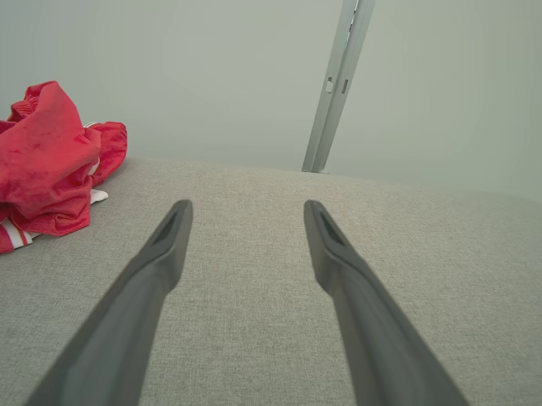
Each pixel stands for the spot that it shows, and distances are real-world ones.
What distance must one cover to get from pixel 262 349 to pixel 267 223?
15.0cm

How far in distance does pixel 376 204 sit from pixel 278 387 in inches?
12.53

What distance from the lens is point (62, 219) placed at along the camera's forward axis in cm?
24.4

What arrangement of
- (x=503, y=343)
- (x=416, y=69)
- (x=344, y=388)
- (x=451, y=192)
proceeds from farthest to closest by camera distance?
(x=416, y=69) → (x=451, y=192) → (x=503, y=343) → (x=344, y=388)

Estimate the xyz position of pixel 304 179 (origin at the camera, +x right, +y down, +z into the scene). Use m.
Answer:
(0.053, -0.038, 0.453)

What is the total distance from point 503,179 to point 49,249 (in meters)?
1.157

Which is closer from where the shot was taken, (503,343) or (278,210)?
(503,343)

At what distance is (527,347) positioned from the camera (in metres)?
0.261

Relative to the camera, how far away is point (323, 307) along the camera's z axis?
0.820ft

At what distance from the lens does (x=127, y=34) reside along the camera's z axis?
54.2 cm

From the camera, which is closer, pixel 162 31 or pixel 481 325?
pixel 481 325

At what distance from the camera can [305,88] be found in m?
0.668

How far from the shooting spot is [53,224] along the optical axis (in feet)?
0.778

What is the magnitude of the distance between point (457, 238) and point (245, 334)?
0.331 metres

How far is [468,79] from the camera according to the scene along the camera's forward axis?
728mm

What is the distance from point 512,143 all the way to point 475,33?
364 mm

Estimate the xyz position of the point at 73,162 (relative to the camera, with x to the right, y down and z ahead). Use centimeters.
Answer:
(-18.8, -3.8, 23.8)

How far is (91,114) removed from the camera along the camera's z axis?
1.988 ft

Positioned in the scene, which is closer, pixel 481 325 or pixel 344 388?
pixel 344 388

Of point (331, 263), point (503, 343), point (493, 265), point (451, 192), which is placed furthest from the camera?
point (451, 192)

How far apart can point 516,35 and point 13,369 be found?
1.070 metres

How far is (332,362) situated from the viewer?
21.3 cm

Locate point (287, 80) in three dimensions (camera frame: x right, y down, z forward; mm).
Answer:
(39, -292, 650)
